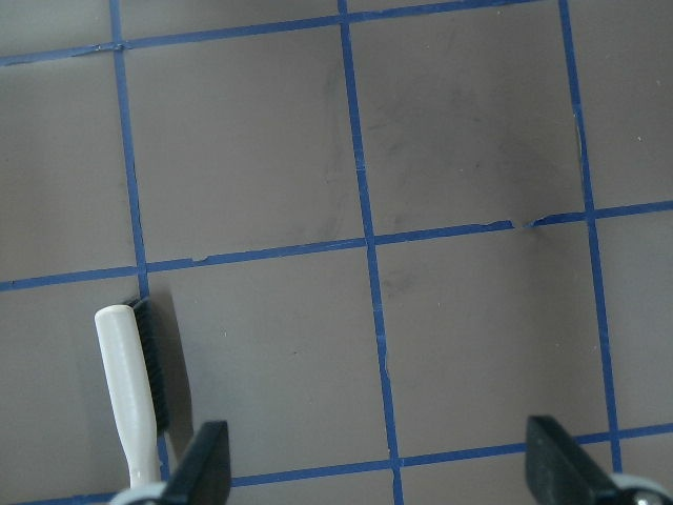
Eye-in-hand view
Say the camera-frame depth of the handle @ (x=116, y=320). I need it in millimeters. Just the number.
463
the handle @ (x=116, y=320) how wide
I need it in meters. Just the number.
0.036
